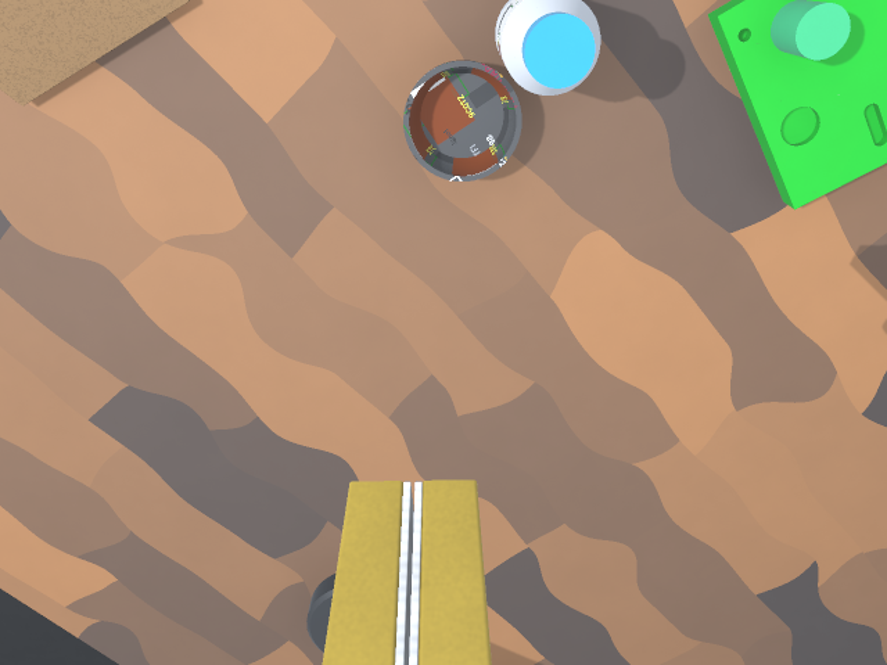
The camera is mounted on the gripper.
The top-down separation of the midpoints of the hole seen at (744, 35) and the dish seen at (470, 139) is 153 mm.
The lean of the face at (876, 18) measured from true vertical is 90 deg.
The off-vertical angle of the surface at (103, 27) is 55 deg.
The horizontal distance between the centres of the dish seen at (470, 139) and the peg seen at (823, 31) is 178 mm.
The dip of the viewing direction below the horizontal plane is 63 deg.
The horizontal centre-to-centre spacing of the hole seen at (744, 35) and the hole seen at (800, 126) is 61 mm.
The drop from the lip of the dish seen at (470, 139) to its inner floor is 20 mm.
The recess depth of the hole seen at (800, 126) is 5 mm.
